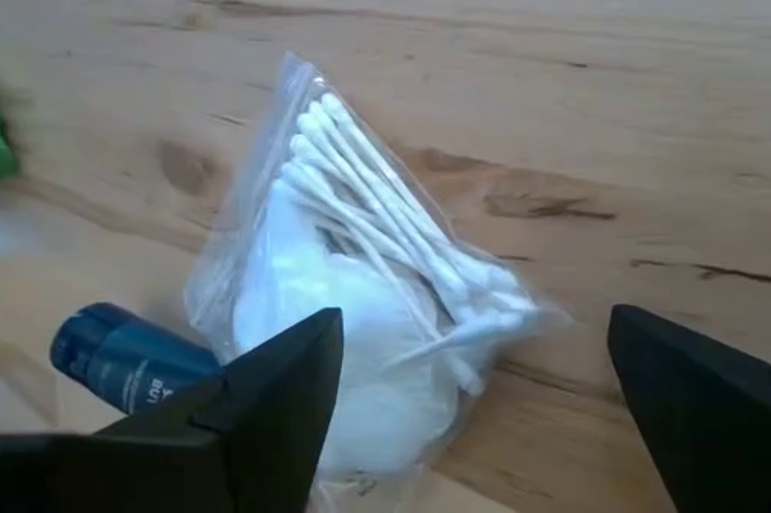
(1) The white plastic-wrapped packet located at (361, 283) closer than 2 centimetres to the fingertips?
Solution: No
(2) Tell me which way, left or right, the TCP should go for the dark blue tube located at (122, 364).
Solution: Left, judging by the image.
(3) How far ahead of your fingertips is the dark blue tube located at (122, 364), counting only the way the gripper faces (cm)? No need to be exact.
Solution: Approximately 4 centimetres.
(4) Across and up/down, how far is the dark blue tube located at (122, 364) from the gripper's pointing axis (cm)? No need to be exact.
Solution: You'd move 11 centimetres left and 4 centimetres down.
